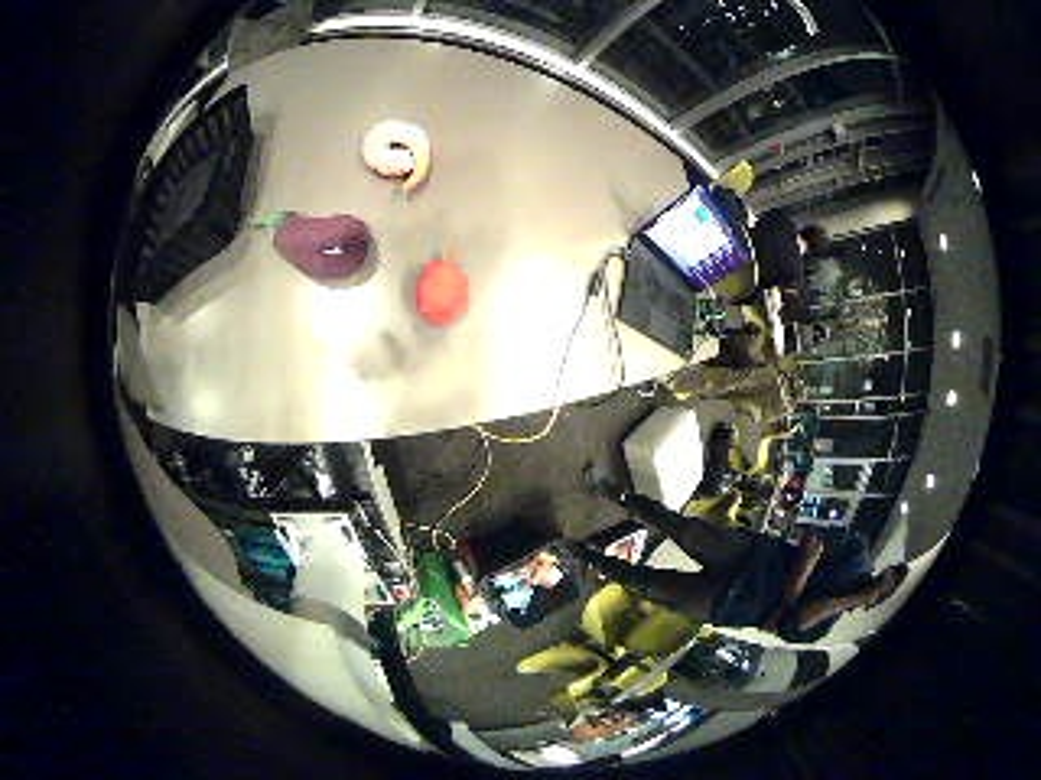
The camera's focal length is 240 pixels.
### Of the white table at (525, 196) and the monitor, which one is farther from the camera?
monitor

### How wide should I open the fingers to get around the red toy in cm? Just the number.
7

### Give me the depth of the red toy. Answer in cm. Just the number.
31

